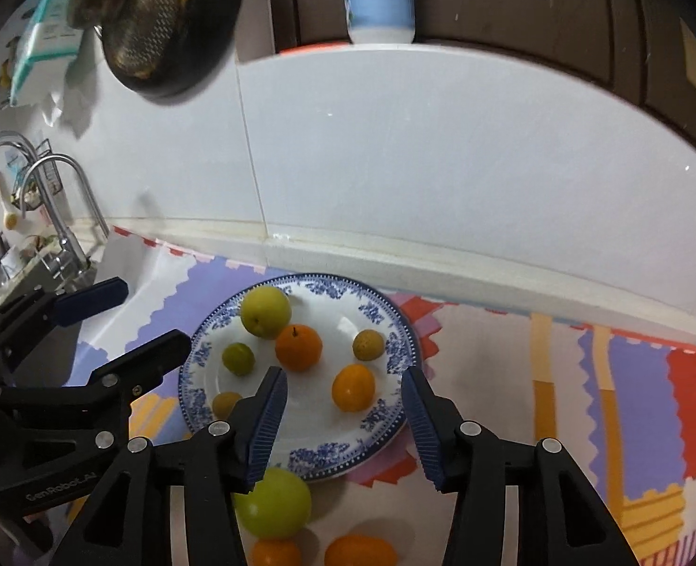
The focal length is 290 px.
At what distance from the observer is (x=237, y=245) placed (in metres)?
0.346

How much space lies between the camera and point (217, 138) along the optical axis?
268mm

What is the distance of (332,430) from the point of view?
19.8 cm

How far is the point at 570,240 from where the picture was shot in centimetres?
21.6

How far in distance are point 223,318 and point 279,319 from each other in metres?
0.076

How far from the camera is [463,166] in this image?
0.712ft

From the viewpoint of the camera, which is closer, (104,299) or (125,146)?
(104,299)

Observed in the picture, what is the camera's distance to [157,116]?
0.862 ft

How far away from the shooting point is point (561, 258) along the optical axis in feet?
0.757

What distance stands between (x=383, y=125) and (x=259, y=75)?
0.127 metres

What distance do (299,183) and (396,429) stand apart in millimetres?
241

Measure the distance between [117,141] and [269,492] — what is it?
19.45 inches

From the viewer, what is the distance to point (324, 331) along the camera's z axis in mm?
276

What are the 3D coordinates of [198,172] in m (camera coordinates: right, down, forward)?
(-0.184, -0.139, 0.307)

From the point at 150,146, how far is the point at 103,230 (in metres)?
0.134

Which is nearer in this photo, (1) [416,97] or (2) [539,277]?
(1) [416,97]

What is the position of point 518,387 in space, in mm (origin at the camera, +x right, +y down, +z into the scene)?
(153, 92, 215)

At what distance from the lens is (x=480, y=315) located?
0.273 meters

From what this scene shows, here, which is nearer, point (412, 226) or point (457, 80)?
point (457, 80)

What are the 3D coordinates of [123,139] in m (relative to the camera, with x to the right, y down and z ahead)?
(-0.338, -0.222, 0.300)

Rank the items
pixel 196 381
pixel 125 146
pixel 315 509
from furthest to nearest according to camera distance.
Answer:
pixel 125 146 > pixel 196 381 > pixel 315 509

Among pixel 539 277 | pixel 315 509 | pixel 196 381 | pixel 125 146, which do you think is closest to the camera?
pixel 315 509

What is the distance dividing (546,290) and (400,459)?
0.214 metres
